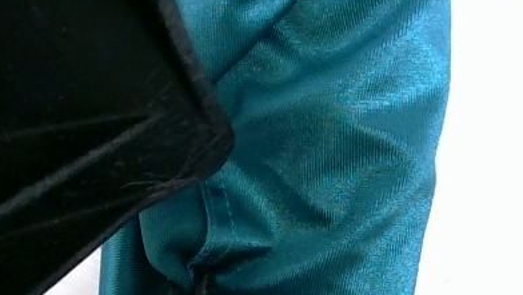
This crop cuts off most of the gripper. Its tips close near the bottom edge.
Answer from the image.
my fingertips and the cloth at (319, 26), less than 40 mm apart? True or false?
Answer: False.
